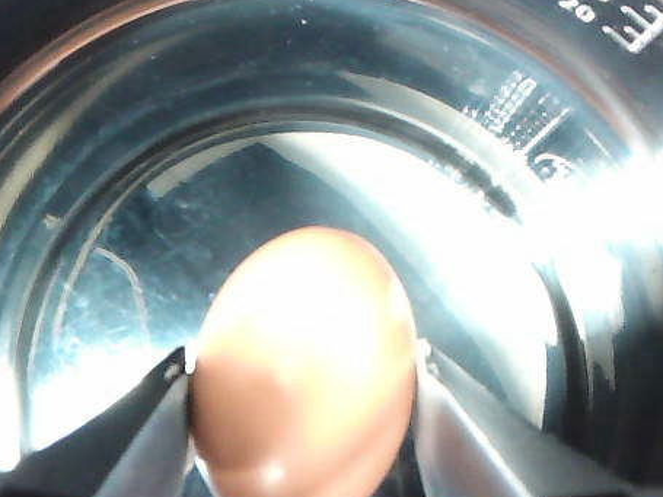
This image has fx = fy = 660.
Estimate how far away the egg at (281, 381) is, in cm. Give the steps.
Physical size ≈ 3.9 cm
Edges: (193, 375), (412, 392)
Size in the image = √((412 − 193)² + (392 − 375)²) = 220 px
Depth = focal length × physical size / size in the image = 660 × 3.9 / 220 = 11.7 cm
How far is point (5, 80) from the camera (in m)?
0.150
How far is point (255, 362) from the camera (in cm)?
10.9
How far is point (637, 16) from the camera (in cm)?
11.4
